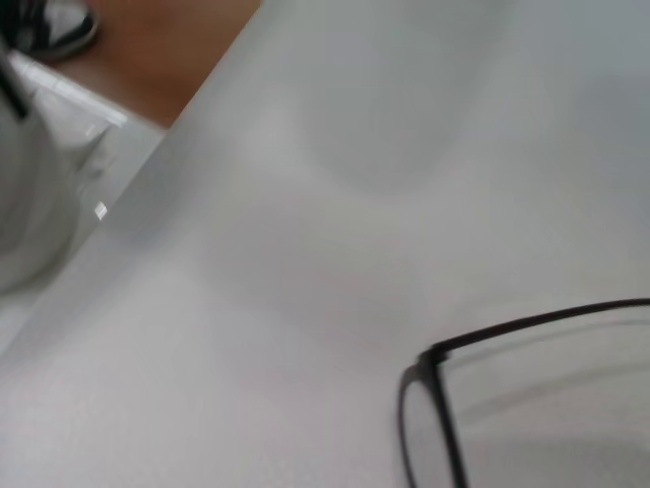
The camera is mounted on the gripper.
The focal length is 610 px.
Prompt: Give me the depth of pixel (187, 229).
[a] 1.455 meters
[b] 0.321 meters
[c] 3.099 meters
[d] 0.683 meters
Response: [b] 0.321 meters

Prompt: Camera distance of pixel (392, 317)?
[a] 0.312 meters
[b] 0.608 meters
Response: [a] 0.312 meters

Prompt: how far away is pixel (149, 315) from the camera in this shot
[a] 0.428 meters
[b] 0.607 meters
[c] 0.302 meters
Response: [c] 0.302 meters

